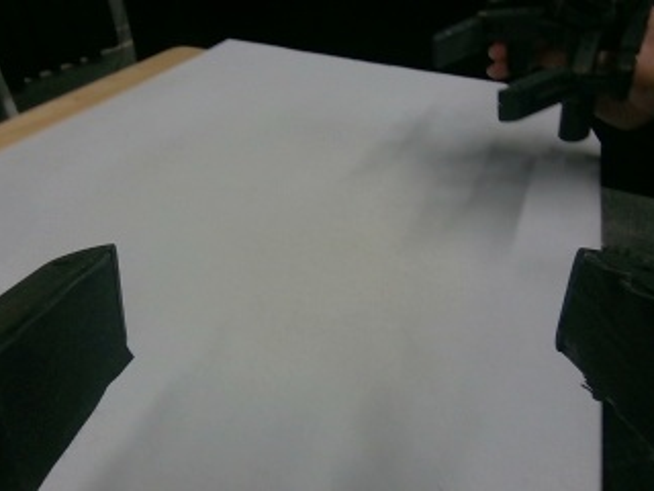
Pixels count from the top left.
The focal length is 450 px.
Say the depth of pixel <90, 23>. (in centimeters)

~204.4 cm.

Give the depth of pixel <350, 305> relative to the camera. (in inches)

~10.7 in.

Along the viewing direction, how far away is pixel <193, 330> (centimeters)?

~25.2 cm.

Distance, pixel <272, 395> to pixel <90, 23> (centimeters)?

~241.5 cm.

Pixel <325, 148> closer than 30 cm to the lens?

No.

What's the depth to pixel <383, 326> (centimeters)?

~26.1 cm.

